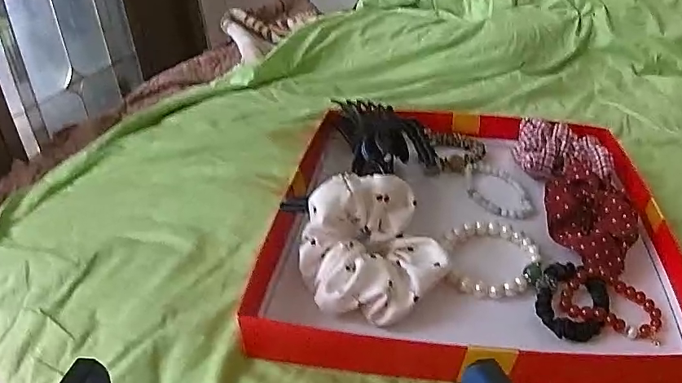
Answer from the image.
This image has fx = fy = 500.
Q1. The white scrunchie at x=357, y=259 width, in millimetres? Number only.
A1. 66

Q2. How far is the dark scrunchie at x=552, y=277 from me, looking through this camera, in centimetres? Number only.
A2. 26.3

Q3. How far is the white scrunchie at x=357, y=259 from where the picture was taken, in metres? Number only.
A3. 0.267

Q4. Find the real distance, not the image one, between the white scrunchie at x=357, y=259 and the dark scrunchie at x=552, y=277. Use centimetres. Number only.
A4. 11.7

